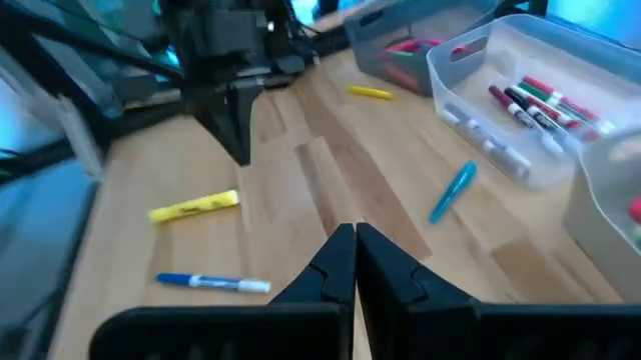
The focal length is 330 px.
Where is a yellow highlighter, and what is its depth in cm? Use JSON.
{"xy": [221, 200], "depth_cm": 40.6}
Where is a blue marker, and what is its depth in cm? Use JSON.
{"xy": [462, 181], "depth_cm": 34.1}
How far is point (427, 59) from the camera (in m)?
0.39
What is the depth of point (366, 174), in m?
0.39
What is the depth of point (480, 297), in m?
0.27
